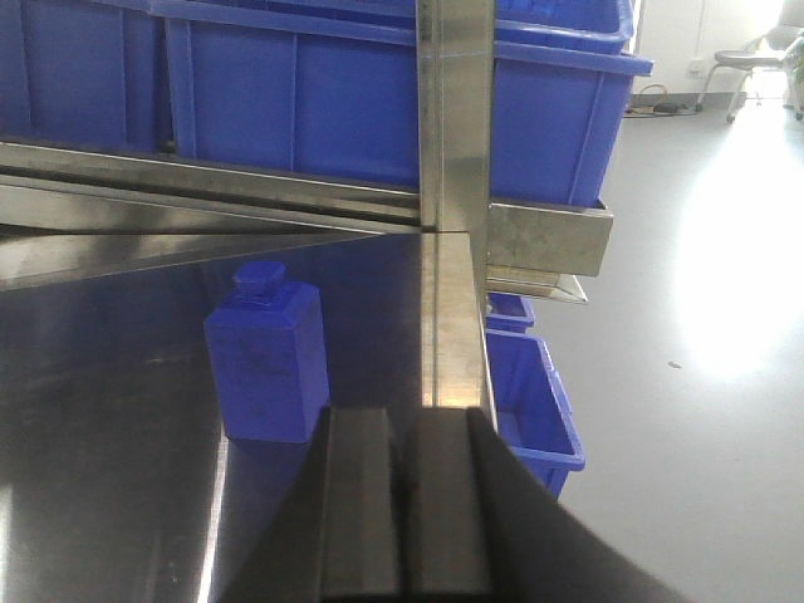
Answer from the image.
Would the blue block seen at (266, 329) make it through a 10cm-wide passage?
Options: Yes | No
Yes

Determine the length of the blue block seen at (266, 329).
Options: 4.9cm | 2.6cm | 17.6cm | 9.3cm
9.3cm

What's nearer the camera in this picture, the blue bin seen at (534, 415) or the blue block seen at (266, 329)?
Options: the blue block | the blue bin
the blue block

